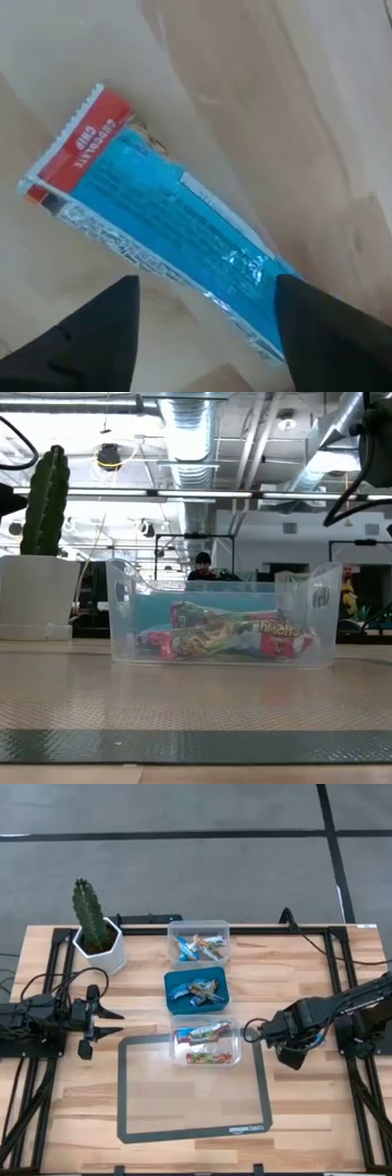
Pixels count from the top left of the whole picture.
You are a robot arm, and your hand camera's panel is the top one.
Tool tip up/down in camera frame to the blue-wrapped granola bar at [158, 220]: Up.
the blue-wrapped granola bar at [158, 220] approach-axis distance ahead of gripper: 2.6 cm.
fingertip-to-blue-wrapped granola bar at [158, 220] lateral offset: 1.5 cm left.
